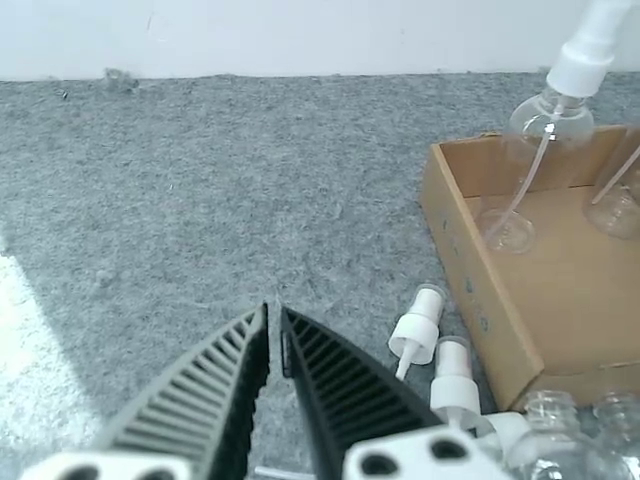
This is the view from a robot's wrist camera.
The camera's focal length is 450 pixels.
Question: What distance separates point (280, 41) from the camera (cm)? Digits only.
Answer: 40.1

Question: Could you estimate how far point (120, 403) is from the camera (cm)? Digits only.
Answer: 22.4

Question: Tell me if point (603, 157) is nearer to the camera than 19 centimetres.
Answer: no

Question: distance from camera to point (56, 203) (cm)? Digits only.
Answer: 31.6

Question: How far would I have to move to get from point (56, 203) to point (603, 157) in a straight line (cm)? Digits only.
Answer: 37.2

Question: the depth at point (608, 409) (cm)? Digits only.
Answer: 20.4

